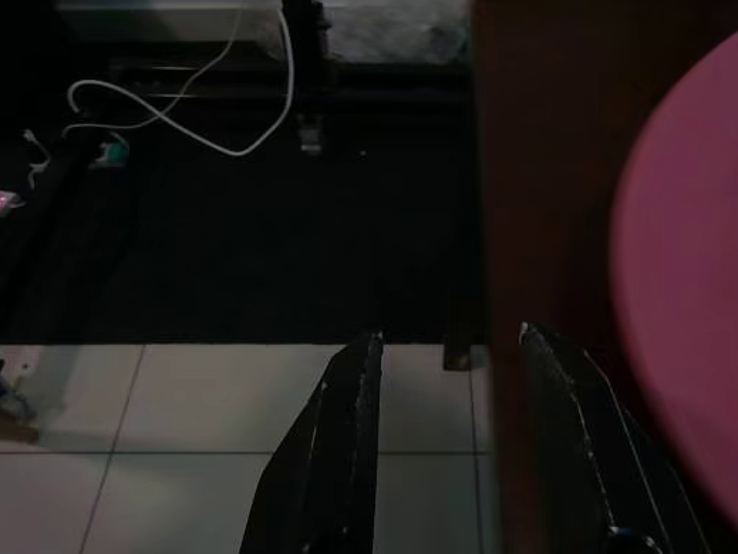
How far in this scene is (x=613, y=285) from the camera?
0.507 ft

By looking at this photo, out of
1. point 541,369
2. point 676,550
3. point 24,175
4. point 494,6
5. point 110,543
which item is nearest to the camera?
point 676,550

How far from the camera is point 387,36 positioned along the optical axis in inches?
47.65

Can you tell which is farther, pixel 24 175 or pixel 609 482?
pixel 24 175

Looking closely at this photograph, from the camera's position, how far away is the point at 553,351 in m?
0.09

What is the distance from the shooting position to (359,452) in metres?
0.08

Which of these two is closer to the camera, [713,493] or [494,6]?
[713,493]

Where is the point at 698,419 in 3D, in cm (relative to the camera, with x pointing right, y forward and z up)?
(7.7, 13.1, -3.3)

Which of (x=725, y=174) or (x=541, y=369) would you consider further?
(x=725, y=174)

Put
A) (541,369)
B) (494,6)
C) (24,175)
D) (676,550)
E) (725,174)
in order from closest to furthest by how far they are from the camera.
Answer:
(676,550), (541,369), (725,174), (494,6), (24,175)

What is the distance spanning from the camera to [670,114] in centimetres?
17.6

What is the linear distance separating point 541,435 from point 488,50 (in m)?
0.21

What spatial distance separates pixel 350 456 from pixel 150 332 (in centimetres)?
93.7

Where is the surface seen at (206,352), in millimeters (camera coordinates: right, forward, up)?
(-247, 921, -116)

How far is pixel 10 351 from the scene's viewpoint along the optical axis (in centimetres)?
96.4

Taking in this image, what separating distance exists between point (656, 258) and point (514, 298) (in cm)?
4.7

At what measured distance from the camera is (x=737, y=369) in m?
0.14

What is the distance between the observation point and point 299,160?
112.2 centimetres

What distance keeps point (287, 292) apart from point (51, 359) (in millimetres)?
377

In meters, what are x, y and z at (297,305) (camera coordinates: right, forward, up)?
(-0.110, 0.945, -0.045)

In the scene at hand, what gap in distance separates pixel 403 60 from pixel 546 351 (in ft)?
3.78

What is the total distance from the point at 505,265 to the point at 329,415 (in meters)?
0.12

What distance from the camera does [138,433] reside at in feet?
2.85
